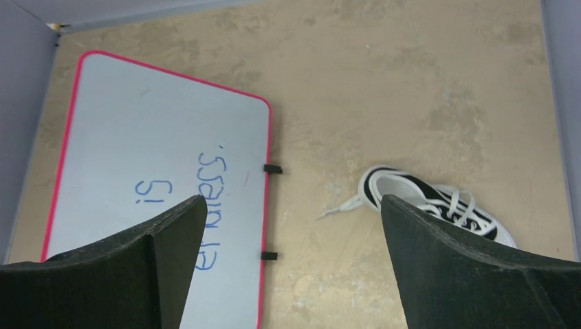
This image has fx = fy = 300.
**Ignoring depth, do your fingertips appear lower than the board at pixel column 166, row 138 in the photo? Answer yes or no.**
Yes

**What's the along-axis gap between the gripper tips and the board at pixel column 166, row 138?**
~23.3 centimeters

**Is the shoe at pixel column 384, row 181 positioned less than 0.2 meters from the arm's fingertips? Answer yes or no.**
No

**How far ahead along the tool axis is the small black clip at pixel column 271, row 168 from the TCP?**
~25.5 centimeters

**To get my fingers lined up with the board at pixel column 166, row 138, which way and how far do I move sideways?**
19.4 centimeters to the left

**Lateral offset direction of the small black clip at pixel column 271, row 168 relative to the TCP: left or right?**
Left

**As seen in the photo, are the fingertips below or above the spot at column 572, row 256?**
Above

